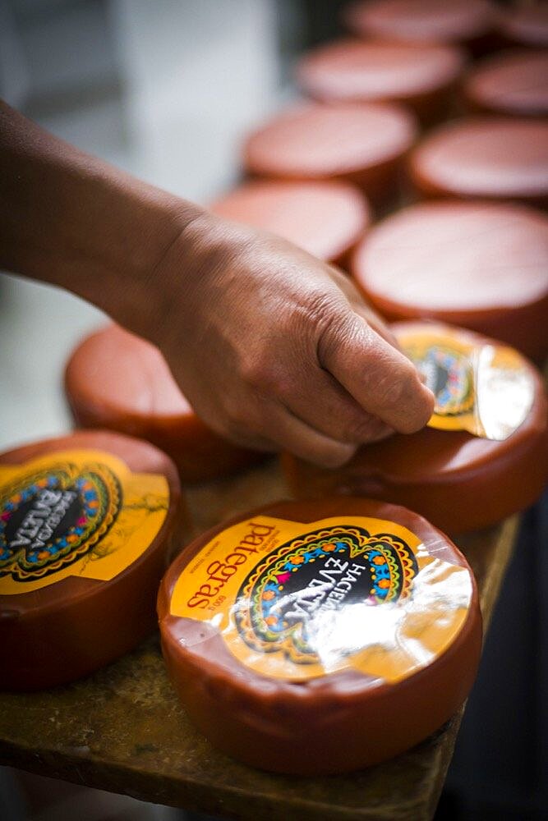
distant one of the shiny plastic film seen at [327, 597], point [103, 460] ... point [103, 460]
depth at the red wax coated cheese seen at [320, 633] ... 46.9 centimeters
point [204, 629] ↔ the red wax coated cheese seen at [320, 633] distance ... 4.6 centimeters
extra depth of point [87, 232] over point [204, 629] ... 9.4 centimeters
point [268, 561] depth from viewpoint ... 50.4 centimeters
